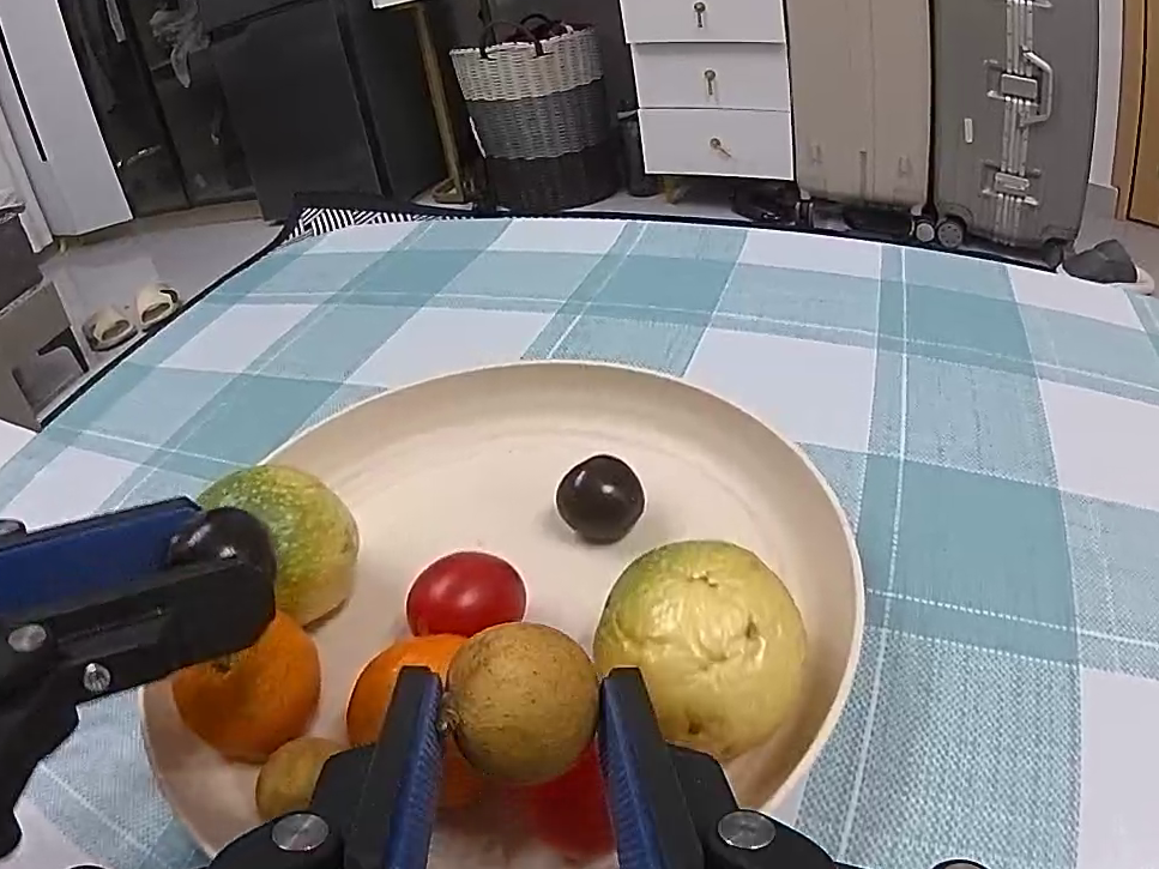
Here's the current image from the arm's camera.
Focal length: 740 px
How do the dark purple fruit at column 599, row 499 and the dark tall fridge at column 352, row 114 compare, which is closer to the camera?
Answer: The dark purple fruit is closer.
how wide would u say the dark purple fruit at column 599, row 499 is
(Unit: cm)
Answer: It measures about 2.5 cm.
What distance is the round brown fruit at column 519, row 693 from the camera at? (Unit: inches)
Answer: Close to 4.5 in.
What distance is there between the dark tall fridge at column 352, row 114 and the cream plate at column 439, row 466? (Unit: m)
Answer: About 1.820 m apart.
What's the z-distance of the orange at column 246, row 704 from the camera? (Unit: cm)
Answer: Estimated at 17.0 cm.
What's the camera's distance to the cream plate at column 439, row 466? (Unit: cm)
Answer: That's 26.9 cm.
